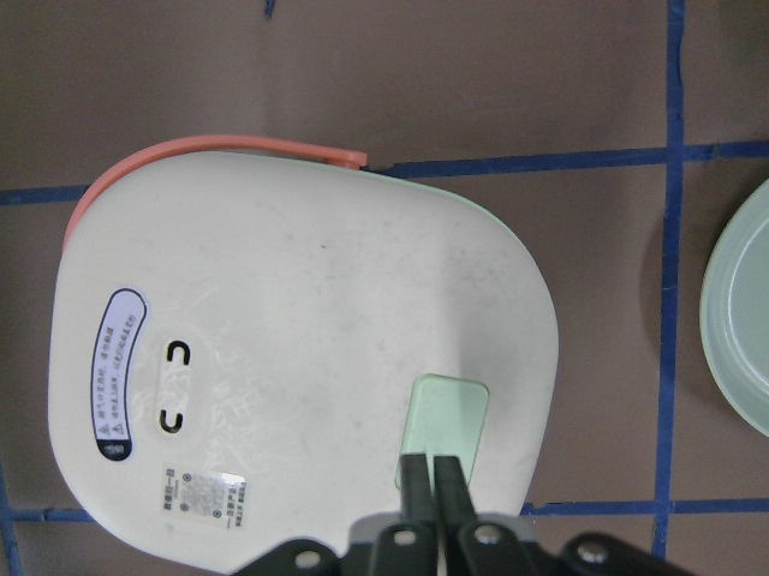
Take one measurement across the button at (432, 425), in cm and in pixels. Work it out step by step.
Physical size ≈ 2.6 cm
Opposite edges: (406, 420), (481, 435)
Size in pixels = √((481 − 406)² + (435 − 420)²) = 76 px
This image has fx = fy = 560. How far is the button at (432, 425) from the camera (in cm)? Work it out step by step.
Distance from the camera = focal length × physical size ÷ size in pixels = 560 × 2.6 ÷ 76 = 19.2 cm
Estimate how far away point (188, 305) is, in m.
0.189
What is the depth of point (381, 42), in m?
0.346
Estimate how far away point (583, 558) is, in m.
0.103
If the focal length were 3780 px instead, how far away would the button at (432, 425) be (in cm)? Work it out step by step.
Distance from the camera = focal length × physical size ÷ size in pixels = 3780 × 2.6 ÷ 76 = 129.3 cm
